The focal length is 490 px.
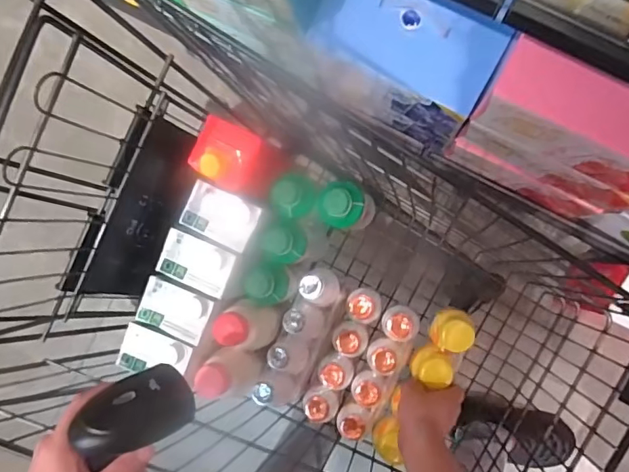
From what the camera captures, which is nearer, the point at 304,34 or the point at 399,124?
the point at 304,34

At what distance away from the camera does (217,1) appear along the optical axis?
32.09 inches

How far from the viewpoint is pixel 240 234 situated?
586 mm

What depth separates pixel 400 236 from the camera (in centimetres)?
73.2

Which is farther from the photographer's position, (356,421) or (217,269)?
(356,421)

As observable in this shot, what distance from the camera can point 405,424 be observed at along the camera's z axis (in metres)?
0.558

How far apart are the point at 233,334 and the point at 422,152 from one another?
0.618 metres

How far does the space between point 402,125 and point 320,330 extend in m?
0.484

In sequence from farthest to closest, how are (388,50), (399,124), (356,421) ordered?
(399,124) > (388,50) > (356,421)

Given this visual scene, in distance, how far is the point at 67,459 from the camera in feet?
1.189

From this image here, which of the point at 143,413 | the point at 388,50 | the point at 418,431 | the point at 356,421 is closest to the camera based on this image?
the point at 143,413

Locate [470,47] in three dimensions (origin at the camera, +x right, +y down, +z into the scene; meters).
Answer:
(0.215, -0.258, 0.697)

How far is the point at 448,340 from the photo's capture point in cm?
63.3

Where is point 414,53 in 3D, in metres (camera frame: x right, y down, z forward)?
(0.143, -0.262, 0.725)

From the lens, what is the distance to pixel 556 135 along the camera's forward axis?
0.600m

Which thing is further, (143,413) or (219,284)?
(219,284)

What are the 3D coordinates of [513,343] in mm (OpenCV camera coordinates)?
(283, 154, 696)

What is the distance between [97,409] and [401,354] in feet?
1.341

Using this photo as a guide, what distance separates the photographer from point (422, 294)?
2.402 feet

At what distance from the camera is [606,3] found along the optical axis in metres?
0.399

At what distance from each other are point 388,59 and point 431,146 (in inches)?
12.28

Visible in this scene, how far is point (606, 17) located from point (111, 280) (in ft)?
1.854

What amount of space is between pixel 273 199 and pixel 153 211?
0.154 metres
